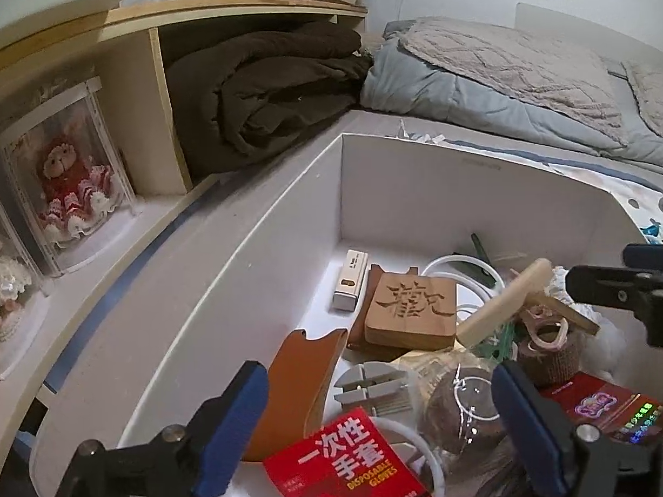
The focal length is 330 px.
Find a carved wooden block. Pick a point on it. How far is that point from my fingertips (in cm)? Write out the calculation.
Where the fingertips would meet: at (376, 365), depth ≈ 13.1 cm
Carved wooden block: at (412, 313), depth ≈ 23.6 cm
Ahead = object depth − fingertip depth = 23.6 − 13.1 = 10.5 cm
Right of the fingertips ≈ 2.5 cm
Down from the fingertips ≈ -1.0 cm
Straight-line distance = √(ahead² + right² + down²) = √(10.5² + 2.5² + (-1.0)²) = 10.8 cm
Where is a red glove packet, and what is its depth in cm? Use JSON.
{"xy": [346, 481], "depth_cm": 13.7}
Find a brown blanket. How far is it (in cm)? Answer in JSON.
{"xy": [255, 93], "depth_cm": 37.7}
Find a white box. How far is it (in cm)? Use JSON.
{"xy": [396, 200], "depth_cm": 30.5}
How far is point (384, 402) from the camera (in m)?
0.17
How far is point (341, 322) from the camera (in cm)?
26.3
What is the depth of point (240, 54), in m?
0.35
